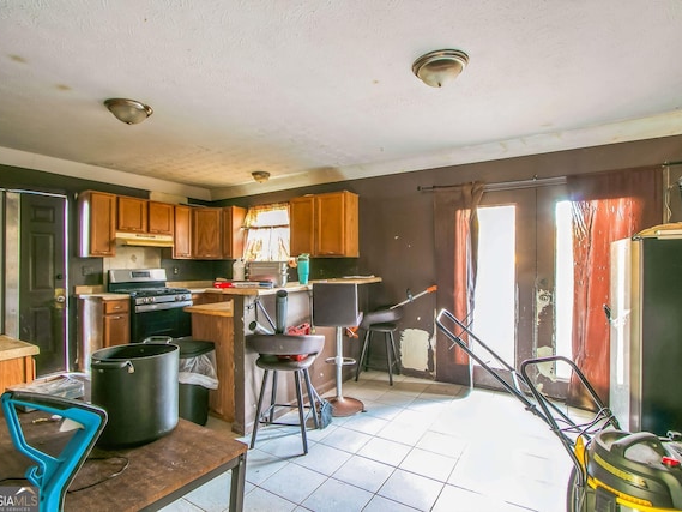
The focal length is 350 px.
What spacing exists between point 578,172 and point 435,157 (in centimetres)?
140

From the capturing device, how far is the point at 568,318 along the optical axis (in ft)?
11.0

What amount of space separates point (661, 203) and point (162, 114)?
13.8 feet

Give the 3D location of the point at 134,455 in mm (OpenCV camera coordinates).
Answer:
(-545, 526, 941)

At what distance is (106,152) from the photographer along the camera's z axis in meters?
4.01

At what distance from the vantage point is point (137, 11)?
1.72m

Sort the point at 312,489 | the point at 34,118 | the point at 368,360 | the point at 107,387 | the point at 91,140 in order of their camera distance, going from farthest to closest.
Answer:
the point at 368,360 > the point at 91,140 > the point at 34,118 > the point at 312,489 > the point at 107,387

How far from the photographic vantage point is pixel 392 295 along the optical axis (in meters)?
4.31

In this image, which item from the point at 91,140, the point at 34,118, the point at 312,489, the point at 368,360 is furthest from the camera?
the point at 368,360

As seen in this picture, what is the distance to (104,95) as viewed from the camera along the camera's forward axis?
2.58 meters

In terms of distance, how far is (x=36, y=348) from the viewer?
5.92 feet

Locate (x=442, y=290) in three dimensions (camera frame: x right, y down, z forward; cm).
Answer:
(113, 39, 390)

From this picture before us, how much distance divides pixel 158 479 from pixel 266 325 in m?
2.12

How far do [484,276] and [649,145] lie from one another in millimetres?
1796

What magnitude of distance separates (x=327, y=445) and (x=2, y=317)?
3470 millimetres

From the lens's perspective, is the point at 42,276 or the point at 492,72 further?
the point at 42,276

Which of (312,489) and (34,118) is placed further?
(34,118)

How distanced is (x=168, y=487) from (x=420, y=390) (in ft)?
10.7

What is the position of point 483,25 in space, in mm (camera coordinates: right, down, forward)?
(736, -1186, 1806)

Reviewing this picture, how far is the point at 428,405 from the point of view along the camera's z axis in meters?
3.30

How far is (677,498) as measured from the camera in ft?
3.68

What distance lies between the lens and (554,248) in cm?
338

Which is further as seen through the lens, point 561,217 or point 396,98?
point 561,217
